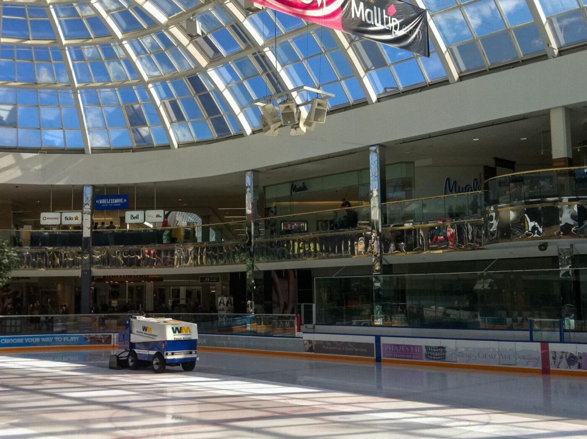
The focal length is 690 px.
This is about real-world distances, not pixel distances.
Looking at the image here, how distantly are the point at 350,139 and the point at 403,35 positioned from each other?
585 inches

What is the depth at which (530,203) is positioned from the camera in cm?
2328

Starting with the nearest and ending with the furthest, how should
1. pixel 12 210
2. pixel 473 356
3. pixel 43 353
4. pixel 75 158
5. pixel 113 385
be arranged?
1. pixel 113 385
2. pixel 473 356
3. pixel 43 353
4. pixel 75 158
5. pixel 12 210

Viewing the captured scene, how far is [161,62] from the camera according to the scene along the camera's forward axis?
1368 inches

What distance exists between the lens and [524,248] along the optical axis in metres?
26.3

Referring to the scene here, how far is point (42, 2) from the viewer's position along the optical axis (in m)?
31.0

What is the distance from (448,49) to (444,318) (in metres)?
10.5

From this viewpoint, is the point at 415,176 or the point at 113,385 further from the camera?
the point at 415,176

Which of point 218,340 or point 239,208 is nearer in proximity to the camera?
point 218,340

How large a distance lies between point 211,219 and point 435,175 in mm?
22325

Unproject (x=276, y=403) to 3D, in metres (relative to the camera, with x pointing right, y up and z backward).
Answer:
(-0.37, -4.15, -15.55)

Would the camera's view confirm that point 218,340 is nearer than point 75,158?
Yes

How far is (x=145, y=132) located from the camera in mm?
39551

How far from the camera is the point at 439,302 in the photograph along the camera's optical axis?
24890mm

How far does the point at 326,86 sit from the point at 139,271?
1614cm

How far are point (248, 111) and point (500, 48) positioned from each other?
1370 cm

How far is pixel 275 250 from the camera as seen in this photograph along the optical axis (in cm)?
3531

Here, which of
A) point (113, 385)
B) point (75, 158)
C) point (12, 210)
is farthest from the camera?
point (12, 210)

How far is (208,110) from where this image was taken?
36751 mm

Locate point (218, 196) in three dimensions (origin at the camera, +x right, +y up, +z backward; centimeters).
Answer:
(-501, 157, -4643)

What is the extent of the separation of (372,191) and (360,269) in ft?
17.1

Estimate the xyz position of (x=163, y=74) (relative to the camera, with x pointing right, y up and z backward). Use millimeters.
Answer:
(-6603, 7328, -35215)

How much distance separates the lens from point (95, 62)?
35803 mm
